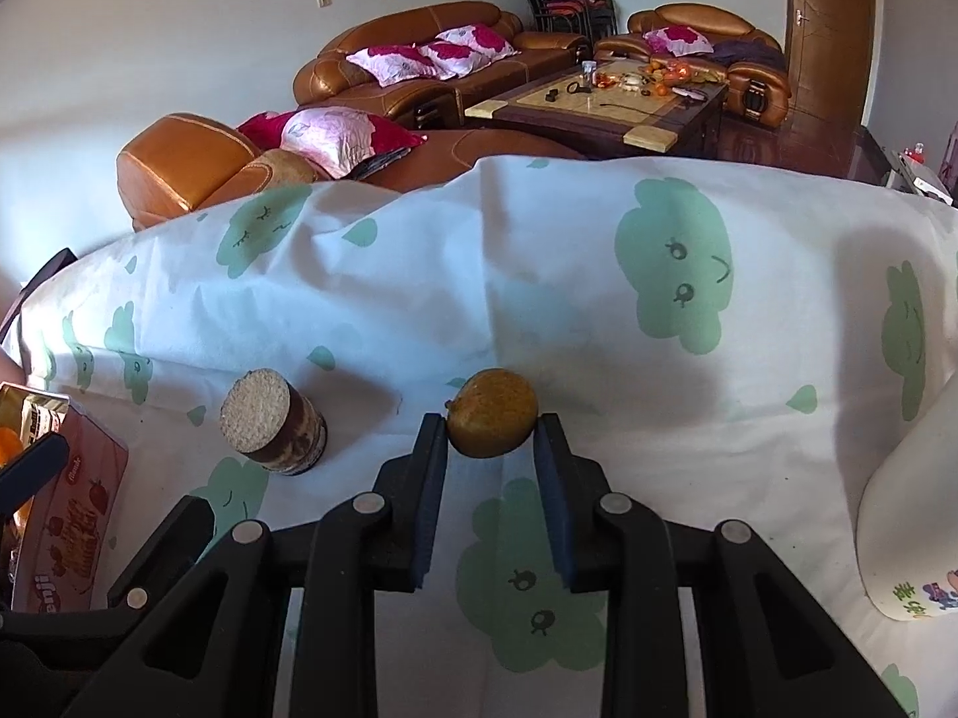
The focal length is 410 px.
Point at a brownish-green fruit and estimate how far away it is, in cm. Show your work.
Position in the image: (491, 416)
Edge pixels: (458, 450), (525, 380)
Size in the image = √((525 − 458)² + (450 − 380)²) = 97 px
Physical size ≈ 2.8 cm
Depth = focal length × physical size / size in the image = 410 × 2.8 / 97 = 11.8 cm
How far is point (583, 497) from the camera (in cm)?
7.9
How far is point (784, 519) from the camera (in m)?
0.10
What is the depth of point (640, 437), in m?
0.13
